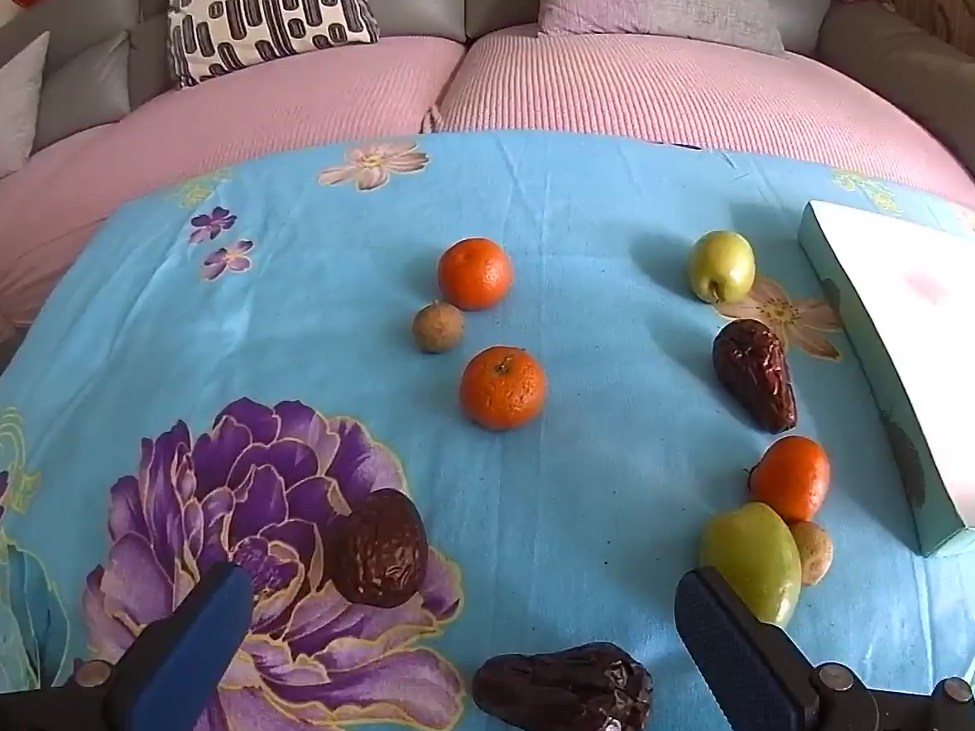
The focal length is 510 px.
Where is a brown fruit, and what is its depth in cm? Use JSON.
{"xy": [379, 541], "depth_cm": 16.5}
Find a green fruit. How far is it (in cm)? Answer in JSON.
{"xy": [747, 545], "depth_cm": 14.8}
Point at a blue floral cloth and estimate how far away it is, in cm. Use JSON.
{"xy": [218, 381], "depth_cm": 25.0}
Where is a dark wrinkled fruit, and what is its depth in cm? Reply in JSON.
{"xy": [591, 694], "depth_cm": 12.6}
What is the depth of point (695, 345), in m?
0.236
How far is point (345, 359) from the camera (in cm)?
25.1
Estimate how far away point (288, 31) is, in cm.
62.4
